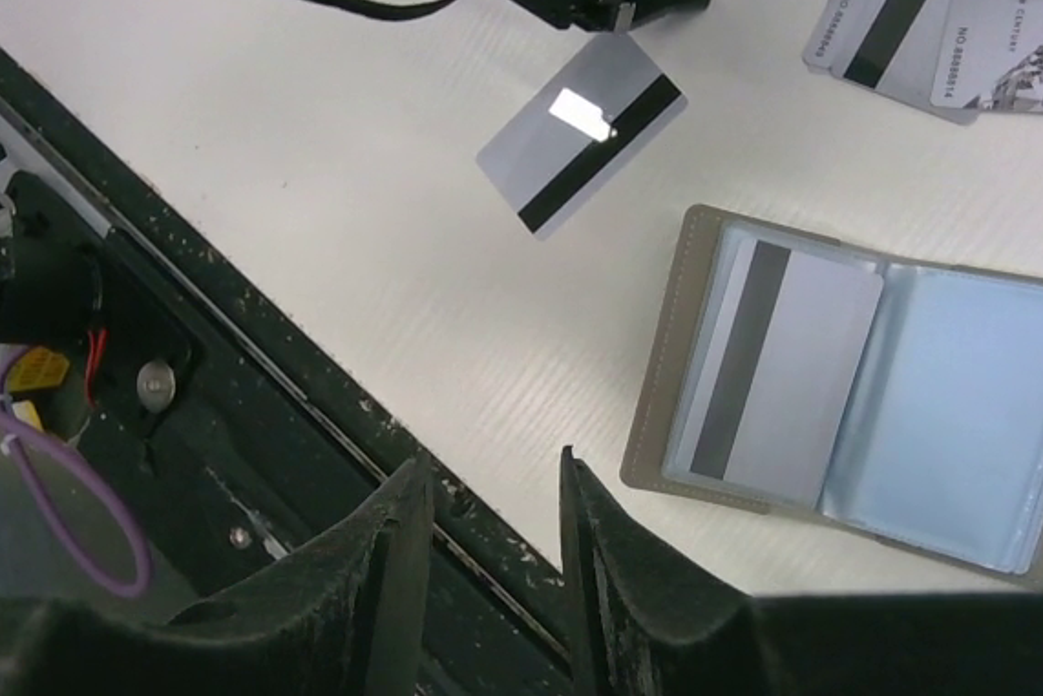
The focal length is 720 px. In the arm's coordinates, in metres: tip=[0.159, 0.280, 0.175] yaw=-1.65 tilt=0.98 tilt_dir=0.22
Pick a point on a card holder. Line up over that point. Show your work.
Card holder: pixel (910, 404)
Where the gripper would land: (638, 451)
Error right in the image ≈ 0.091 m
Error up in the image ≈ 0.015 m
Image right, in the arm's axes = (cos(yaw), sin(yaw)) = (cos(-1.65), sin(-1.65)) = (-0.079, -0.997)
Image up, in the arm's axes = (-sin(yaw), cos(yaw)) = (0.997, -0.079)
Move = error right * image right + error up * image up = 0.091 * (-0.079, -0.997) + 0.015 * (0.997, -0.079) = (0.008, -0.092) m
Goal = tip + move = (0.159, 0.280) + (0.008, -0.092) = (0.167, 0.188) m
Length of the move = sqrt(0.008^2 + (-0.092)^2) = 0.092 m
Already lined up (within 0.02 m)? 0.092 >= 0.02, so no
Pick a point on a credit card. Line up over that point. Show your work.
Credit card: pixel (1023, 30)
Where the gripper would land: (638, 451)
Error right in the image ≈ 0.131 m
Error up in the image ≈ 0.146 m
Image right, in the arm's axes = (cos(yaw), sin(yaw)) = (cos(-1.65), sin(-1.65)) = (-0.079, -0.997)
Image up, in the arm's axes = (-sin(yaw), cos(yaw)) = (0.997, -0.079)
Move = error right * image right + error up * image up = 0.131 * (-0.079, -0.997) + 0.146 * (0.997, -0.079) = (0.135, -0.142) m
Goal = tip + move = (0.159, 0.280) + (0.135, -0.142) = (0.294, 0.138) m
Length of the move = sqrt(0.135^2 + (-0.142)^2) = 0.196 m
Already lined up (within 0.02 m)? 0.196 >= 0.02, so no
